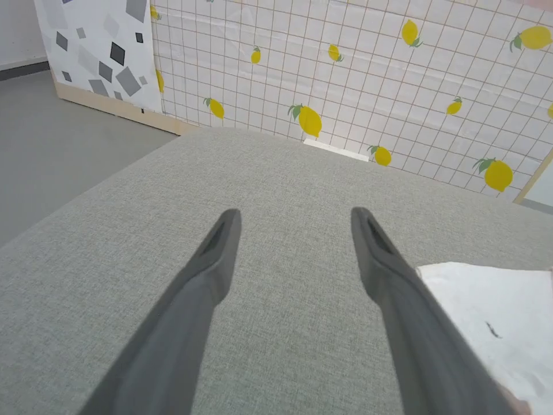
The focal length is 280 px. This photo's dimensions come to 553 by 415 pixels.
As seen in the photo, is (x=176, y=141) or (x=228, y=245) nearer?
(x=228, y=245)

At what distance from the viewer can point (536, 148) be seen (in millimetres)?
719

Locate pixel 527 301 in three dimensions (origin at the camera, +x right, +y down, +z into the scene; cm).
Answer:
(20.9, 7.8, 22.0)

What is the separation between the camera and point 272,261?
0.231 meters

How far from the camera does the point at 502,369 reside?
17.7cm

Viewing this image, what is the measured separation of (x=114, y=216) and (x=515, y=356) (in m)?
0.339

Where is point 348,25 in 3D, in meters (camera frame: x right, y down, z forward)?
(0.193, -0.482, 0.709)

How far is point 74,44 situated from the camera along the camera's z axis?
1.025 m

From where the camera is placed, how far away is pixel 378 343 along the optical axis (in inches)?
7.31

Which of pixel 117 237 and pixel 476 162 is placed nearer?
pixel 117 237

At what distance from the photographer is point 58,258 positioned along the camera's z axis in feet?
0.732

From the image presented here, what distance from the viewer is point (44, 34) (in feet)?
3.397

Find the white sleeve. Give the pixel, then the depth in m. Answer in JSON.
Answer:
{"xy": [499, 312], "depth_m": 0.211}

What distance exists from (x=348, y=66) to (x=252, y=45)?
0.964ft

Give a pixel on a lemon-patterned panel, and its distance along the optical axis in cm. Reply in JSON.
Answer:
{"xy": [377, 74], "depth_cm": 75.3}

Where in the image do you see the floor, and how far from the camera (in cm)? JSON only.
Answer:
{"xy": [3, 143], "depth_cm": 93.9}

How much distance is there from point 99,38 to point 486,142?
131.6 cm

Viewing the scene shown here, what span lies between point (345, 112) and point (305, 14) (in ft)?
0.954

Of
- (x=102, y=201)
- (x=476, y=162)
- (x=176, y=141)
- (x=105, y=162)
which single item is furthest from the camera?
(x=105, y=162)

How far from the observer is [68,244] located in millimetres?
235
